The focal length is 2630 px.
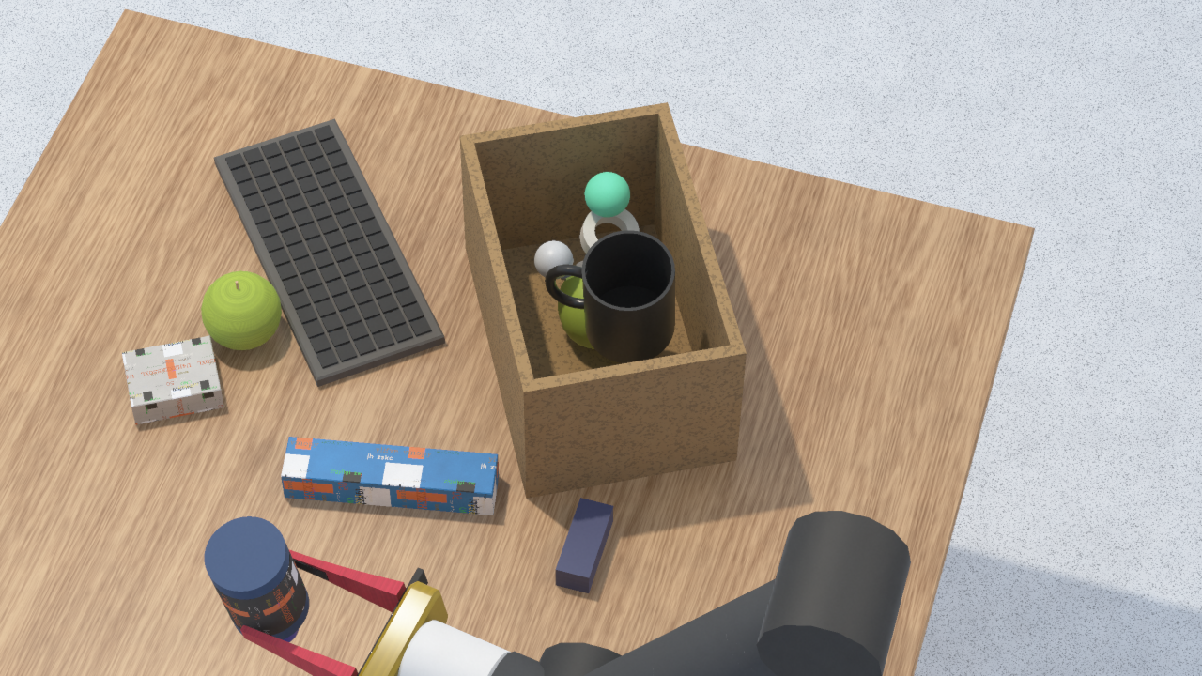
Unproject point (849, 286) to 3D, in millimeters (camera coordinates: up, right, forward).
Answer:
(50, 243, 2573)

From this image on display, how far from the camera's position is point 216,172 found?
265.2cm

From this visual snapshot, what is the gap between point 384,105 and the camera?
106.56 inches

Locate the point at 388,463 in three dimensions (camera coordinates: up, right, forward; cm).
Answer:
(-11.4, -19.4, 240.1)

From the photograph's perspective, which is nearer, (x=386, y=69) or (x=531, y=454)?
(x=531, y=454)

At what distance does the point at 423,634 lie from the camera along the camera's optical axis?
2.016 meters

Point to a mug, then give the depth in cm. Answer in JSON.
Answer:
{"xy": [624, 295], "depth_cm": 245.7}

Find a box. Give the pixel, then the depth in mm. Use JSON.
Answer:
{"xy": [173, 379], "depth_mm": 2462}

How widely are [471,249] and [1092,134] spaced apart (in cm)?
128.4

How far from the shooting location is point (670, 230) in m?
2.522

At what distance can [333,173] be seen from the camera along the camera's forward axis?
8.643ft

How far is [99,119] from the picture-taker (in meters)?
2.692

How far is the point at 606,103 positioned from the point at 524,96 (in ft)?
0.365

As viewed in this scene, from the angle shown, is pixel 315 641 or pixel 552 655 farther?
pixel 315 641

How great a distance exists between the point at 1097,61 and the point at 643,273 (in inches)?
54.12

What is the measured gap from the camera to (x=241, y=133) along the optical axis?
2.682 metres

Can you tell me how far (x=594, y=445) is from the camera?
7.803 feet

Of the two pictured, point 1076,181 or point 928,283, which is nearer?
point 928,283

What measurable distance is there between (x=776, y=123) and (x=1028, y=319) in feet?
1.476
